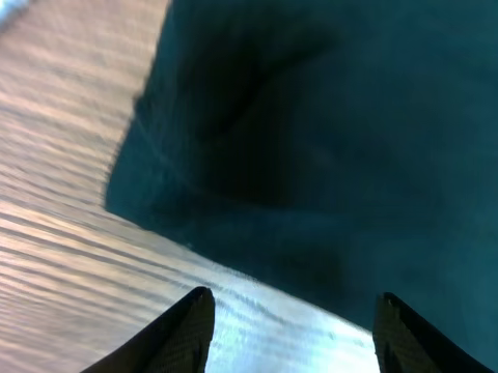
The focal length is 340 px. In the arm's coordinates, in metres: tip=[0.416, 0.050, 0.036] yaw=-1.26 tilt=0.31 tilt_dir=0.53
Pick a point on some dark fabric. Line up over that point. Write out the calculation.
Dark fabric: at (374, 149)
Where the gripper would land: (300, 255)
Error right in the image: about 0.028 m
Error up in the image: about 0.044 m
Image right, in the arm's axes = (cos(yaw), sin(yaw)) = (cos(-1.26), sin(-1.26)) = (0.306, -0.952)
Image up, in the arm's axes = (-sin(yaw), cos(yaw)) = (0.952, 0.306)
Move = error right * image right + error up * image up = 0.028 * (0.306, -0.952) + 0.044 * (0.952, 0.306) = (0.050, -0.013) m
Target = tip + move = (0.416, 0.050) + (0.050, -0.013) = (0.466, 0.037) m
Distance to move = sqrt(0.050^2 + (-0.013)^2) = 0.052 m
Lined up before moving (within 0.02 m)? 0.052 >= 0.02, so no
